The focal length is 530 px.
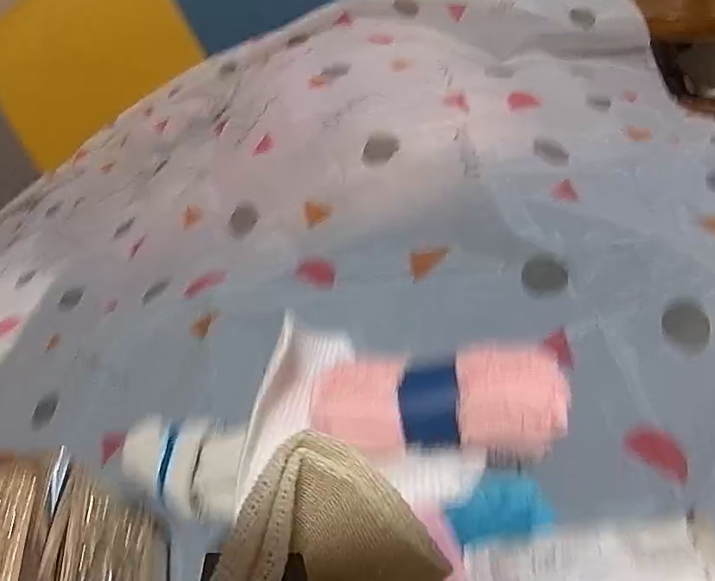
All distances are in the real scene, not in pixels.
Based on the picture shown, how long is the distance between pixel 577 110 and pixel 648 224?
17.3 cm

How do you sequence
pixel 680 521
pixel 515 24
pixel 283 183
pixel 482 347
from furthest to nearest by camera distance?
pixel 515 24 → pixel 283 183 → pixel 482 347 → pixel 680 521

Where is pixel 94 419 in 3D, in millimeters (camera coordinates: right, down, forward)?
(-201, 93, 361)

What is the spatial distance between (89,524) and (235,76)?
623mm

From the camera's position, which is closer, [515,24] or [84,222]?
[515,24]

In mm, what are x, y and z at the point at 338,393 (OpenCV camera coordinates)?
(-9, 51, 262)

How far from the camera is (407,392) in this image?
0.26 meters

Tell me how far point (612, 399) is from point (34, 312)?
1.856 feet

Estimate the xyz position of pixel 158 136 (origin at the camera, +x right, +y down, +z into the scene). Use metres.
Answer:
(-0.277, -0.240, 0.727)

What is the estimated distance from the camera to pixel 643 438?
23.4 cm

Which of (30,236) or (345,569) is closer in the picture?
(345,569)

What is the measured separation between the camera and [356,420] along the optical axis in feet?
0.83

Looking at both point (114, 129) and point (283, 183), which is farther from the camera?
point (114, 129)

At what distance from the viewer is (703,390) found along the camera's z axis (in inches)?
9.46

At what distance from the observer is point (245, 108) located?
575 millimetres

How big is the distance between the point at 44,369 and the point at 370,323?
1.049ft

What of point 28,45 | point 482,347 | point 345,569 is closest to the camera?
point 345,569

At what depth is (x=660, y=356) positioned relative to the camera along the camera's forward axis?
26.3 centimetres

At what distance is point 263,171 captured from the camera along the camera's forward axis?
1.589ft

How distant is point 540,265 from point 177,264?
1.060ft

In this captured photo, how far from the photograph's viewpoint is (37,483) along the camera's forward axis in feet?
0.64

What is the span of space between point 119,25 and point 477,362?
0.83 metres

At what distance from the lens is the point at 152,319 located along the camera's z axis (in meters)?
0.42
